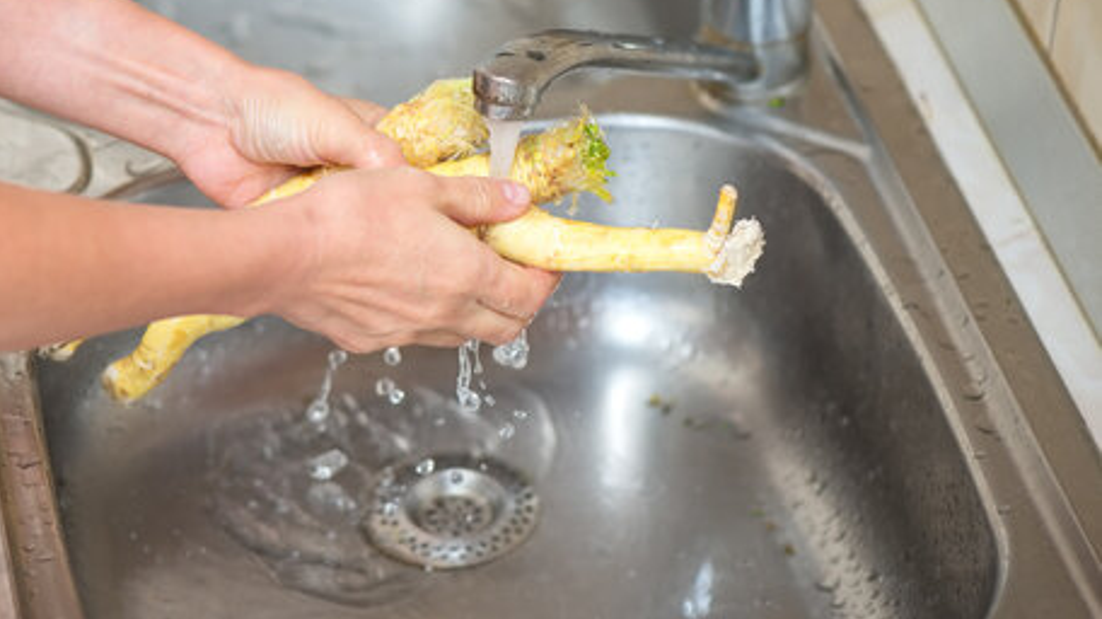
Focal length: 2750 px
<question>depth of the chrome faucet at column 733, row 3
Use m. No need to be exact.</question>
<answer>1.59 metres or so.</answer>
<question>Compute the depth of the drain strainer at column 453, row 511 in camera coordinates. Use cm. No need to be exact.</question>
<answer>That's 156 centimetres.</answer>
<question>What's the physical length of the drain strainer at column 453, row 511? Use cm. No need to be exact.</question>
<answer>10 centimetres end to end.</answer>
